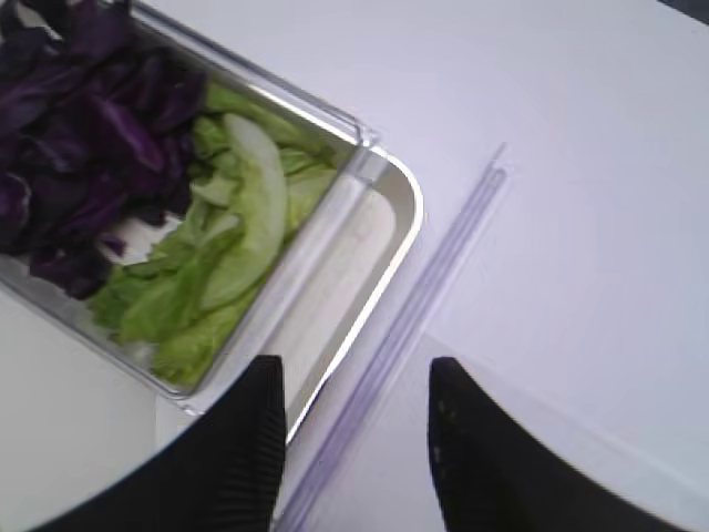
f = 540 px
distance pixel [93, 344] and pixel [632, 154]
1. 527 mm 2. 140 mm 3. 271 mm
3
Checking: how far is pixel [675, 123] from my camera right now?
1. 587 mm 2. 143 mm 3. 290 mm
3
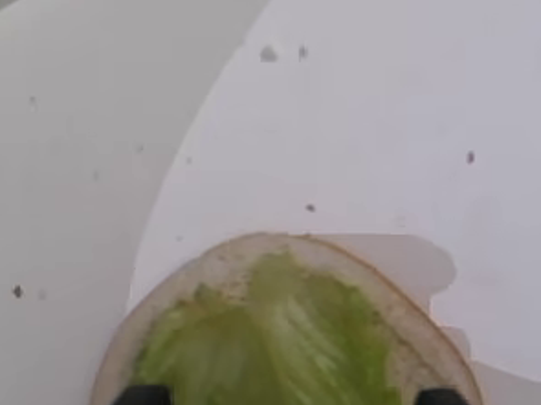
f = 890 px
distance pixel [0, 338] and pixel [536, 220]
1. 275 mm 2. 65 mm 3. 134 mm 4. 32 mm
3
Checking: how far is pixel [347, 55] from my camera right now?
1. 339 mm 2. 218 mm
2
